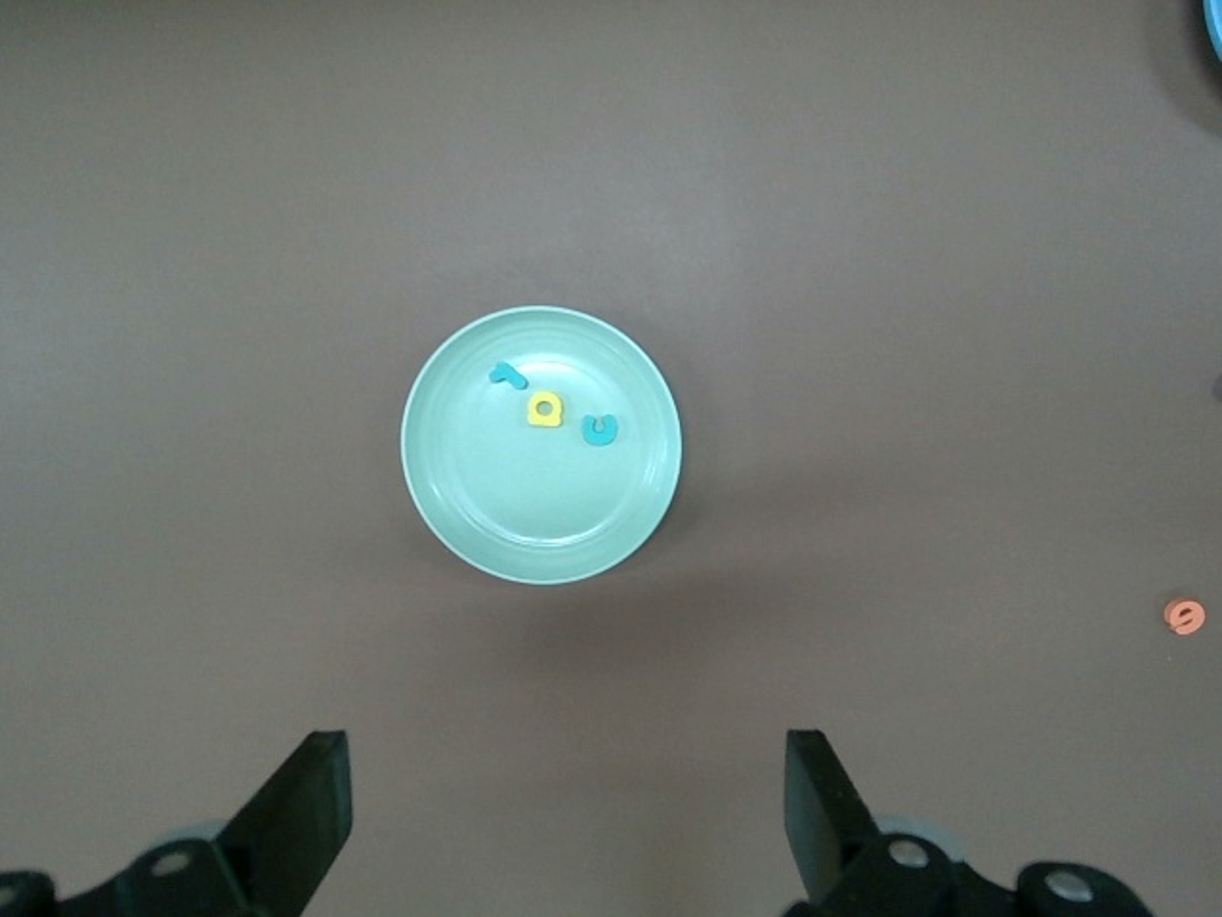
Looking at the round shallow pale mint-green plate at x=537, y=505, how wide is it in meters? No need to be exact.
0.20 metres

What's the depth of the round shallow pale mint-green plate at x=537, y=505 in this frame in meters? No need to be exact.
0.54 metres

